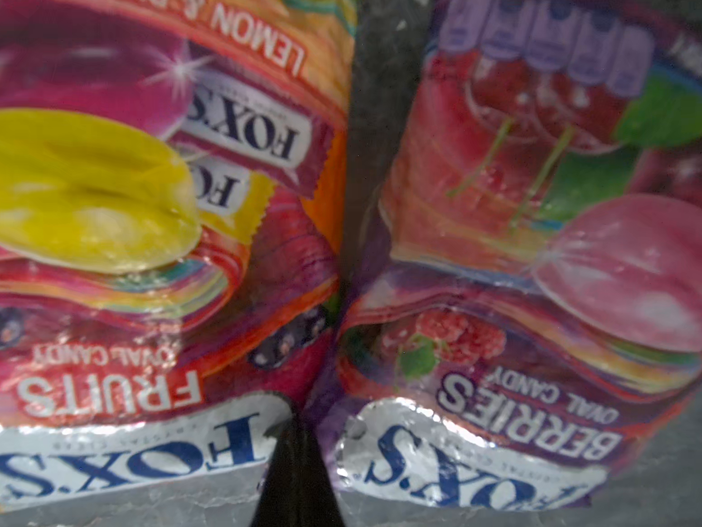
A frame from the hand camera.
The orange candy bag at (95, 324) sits 2.4 inches from the camera.
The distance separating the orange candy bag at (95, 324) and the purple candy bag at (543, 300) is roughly 4.2 inches.
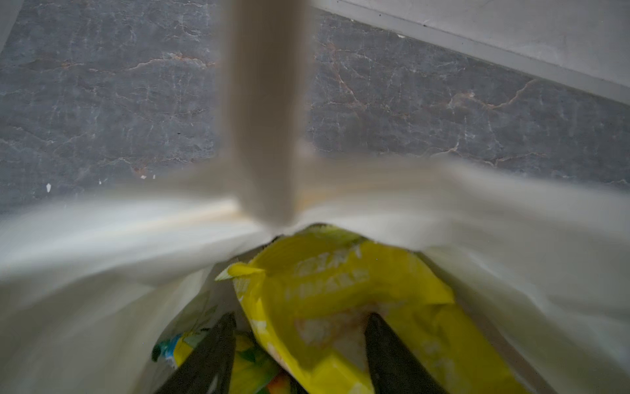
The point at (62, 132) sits 11.6 inches from the camera.
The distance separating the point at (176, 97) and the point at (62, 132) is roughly 6.4 inches.
